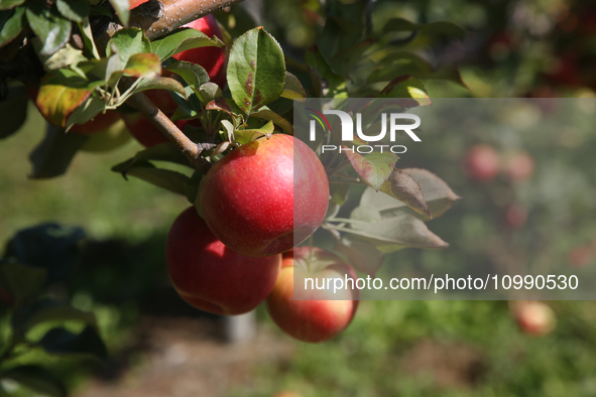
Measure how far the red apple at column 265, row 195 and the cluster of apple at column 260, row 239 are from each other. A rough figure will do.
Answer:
1 inch
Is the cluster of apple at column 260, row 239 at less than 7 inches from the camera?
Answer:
no
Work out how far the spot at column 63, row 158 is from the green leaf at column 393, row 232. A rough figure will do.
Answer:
11 inches
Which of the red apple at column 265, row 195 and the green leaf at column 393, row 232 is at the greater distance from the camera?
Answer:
the green leaf
